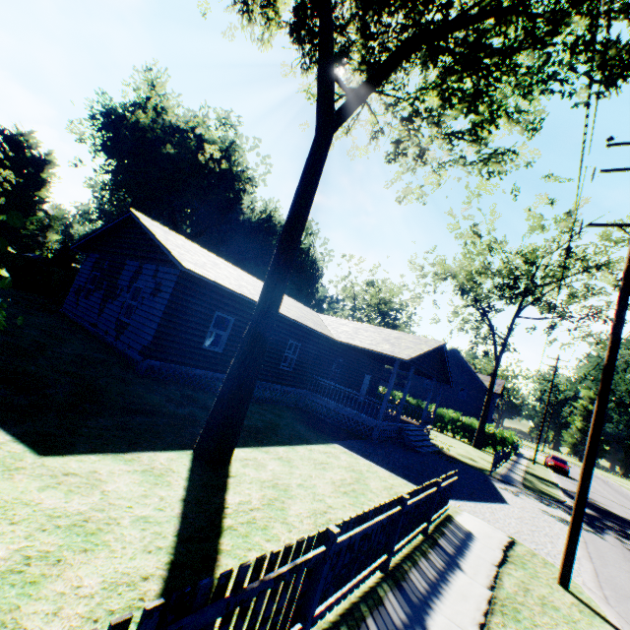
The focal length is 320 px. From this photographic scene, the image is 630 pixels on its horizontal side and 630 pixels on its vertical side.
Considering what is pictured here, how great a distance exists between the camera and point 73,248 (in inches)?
703

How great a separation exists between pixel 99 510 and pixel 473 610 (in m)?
5.94

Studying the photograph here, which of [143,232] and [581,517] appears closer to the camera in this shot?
[581,517]

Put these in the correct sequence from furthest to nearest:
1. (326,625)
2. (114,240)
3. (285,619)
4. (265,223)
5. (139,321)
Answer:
(265,223) → (114,240) → (139,321) → (326,625) → (285,619)

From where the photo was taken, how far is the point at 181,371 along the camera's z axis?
12.5 metres

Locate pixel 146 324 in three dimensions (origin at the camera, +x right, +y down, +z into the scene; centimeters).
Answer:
(-629, 35, 1173)

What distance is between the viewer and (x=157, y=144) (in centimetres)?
4128

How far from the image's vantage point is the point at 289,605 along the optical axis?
319 cm

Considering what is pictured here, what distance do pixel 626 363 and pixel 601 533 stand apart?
5840 centimetres

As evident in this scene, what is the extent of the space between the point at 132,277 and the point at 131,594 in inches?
499

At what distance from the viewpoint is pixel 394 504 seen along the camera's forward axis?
17.2 feet

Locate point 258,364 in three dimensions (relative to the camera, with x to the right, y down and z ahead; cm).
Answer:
(-139, 122, 774)

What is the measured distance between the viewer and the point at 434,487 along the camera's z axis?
7.39 metres

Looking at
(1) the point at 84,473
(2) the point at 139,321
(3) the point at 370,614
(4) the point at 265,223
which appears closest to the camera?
(3) the point at 370,614

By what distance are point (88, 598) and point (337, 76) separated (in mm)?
13478

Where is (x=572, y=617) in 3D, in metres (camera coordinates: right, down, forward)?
(4.73, 5.57, 5.79)

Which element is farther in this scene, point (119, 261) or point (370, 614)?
point (119, 261)

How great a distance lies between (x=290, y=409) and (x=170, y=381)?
727 centimetres

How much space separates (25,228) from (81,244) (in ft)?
188

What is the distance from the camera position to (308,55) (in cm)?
1486

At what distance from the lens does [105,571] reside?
3.57 meters

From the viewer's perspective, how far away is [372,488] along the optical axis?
364 inches

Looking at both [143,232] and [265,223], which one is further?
[265,223]
